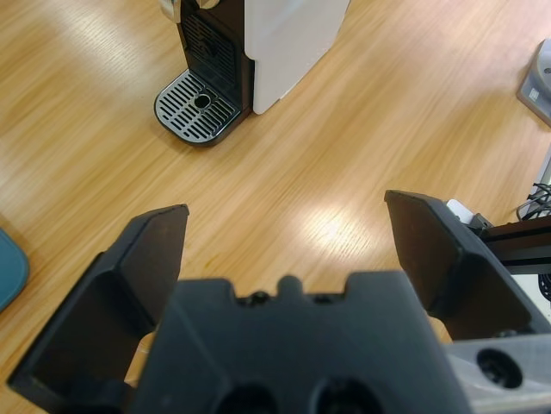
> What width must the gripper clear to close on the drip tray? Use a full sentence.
For the drip tray, the width is 0.085 m.
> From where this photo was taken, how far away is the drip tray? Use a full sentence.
From the viewpoint of this photo, the drip tray is 0.297 m away.
